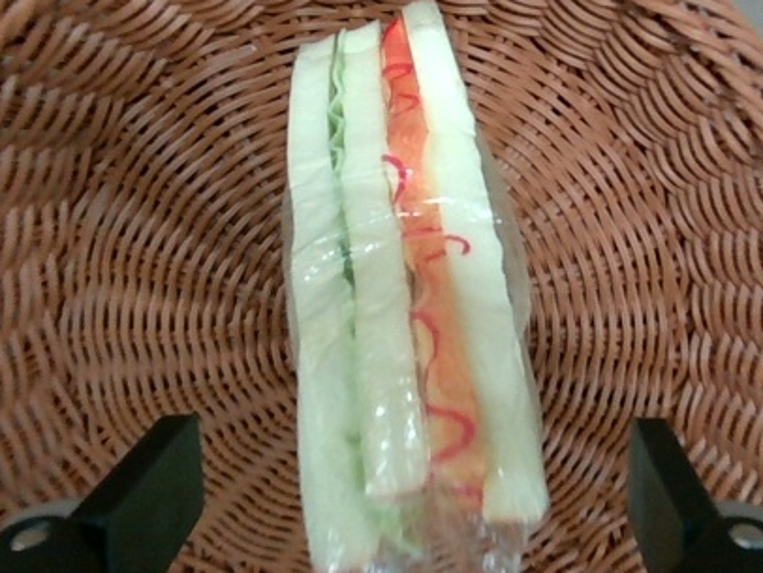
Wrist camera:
[request] Please estimate the fingertips' distance from the basket at column 76, row 243. Roughly is fine. Answer in a sentence.
[reply] Distance is 15 cm.
